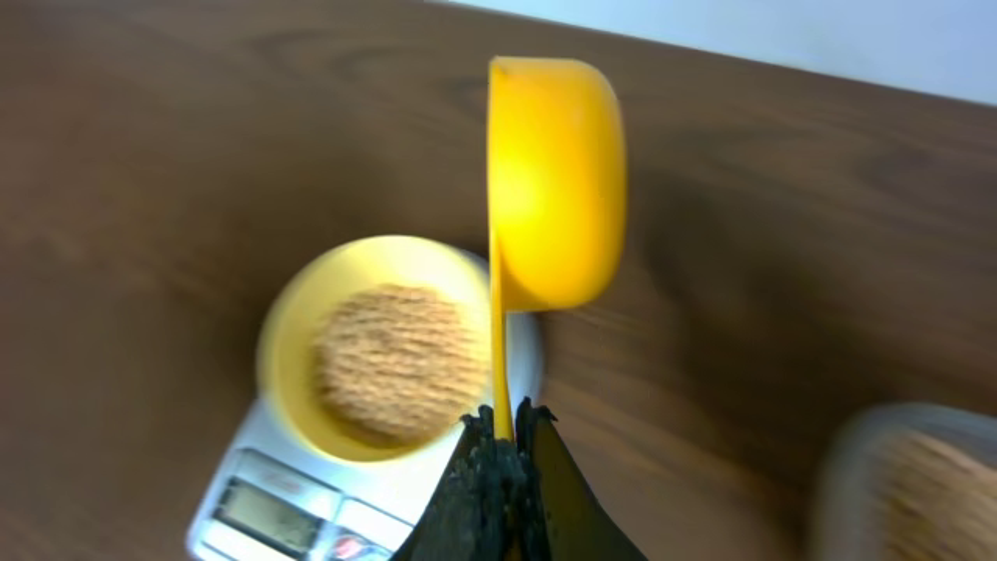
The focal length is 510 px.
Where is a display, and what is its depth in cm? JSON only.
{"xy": [254, 511], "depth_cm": 28.3}
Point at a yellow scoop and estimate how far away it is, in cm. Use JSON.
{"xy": [555, 130], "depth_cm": 10.2}
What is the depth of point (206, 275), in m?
0.37
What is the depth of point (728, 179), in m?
0.38
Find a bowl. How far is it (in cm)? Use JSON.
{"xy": [385, 259], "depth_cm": 28.3}
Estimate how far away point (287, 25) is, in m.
0.49
